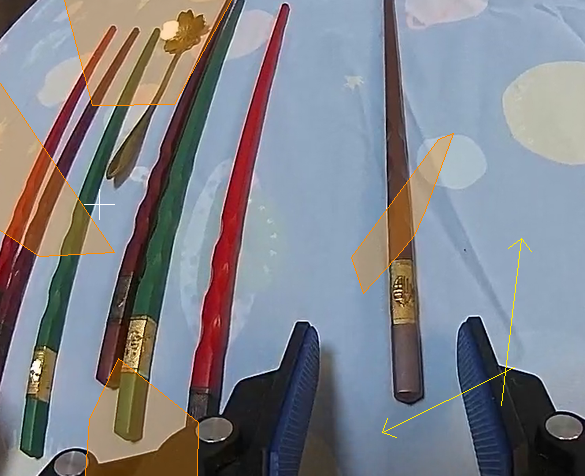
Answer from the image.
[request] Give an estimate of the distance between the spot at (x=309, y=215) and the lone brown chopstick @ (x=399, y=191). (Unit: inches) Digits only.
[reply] 1.2
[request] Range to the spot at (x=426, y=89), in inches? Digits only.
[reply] 7.1
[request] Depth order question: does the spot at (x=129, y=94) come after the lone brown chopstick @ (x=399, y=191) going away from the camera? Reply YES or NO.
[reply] YES.
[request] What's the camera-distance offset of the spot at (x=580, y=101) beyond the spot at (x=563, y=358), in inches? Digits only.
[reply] 1.7
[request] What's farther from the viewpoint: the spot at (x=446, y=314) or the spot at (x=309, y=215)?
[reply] spot at (x=309, y=215)
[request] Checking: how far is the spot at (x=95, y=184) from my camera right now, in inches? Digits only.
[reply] 8.2
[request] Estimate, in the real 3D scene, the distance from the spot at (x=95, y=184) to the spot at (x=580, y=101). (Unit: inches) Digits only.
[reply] 8.1
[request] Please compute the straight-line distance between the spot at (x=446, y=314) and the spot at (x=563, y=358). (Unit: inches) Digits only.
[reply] 1.4
